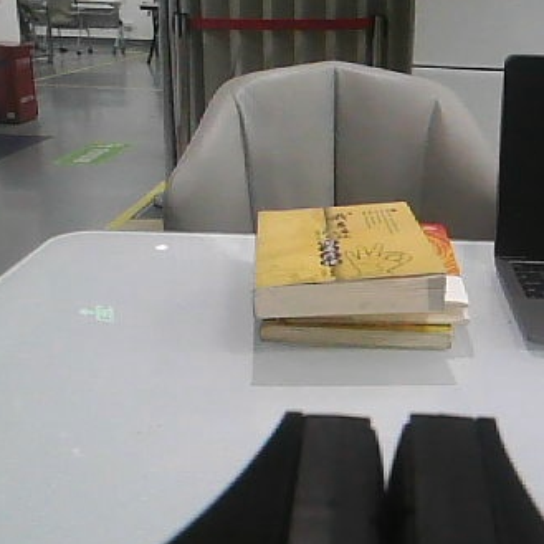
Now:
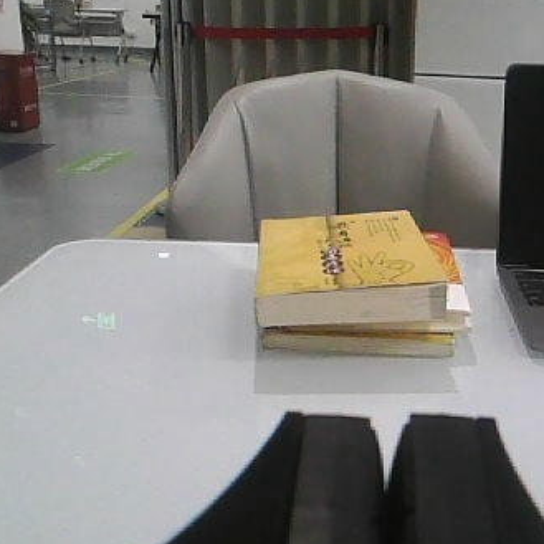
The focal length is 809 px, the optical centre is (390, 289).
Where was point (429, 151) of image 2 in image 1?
[427, 142]
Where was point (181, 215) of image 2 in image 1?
[178, 207]
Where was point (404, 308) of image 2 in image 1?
[402, 300]
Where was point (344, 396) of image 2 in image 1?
[343, 388]
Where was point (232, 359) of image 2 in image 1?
[230, 351]
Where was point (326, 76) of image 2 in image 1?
[324, 68]
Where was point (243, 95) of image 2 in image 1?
[241, 86]
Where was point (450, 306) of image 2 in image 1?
[448, 298]
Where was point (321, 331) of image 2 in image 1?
[319, 323]
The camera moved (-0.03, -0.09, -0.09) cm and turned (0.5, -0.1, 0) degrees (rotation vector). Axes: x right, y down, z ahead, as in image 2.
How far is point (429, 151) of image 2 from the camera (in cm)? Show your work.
In image 1: (427, 142)
Lens distortion: small
With the camera's turn undone = (427, 142) rotated by (-0.5, 0.1, 0) degrees = (428, 149)
Disparity in y = 149 − 151 = -2 px, too small to triangulate
Estimated depth ≈ 119.3 cm
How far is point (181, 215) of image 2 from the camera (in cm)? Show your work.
In image 1: (178, 207)
Lens distortion: small
With the camera's turn undone = (178, 207) rotated by (-0.5, 0.1, 0) degrees = (180, 214)
Disparity in x = 180 − 181 = -1 px, too small to triangulate
Estimated depth ≈ 106.2 cm
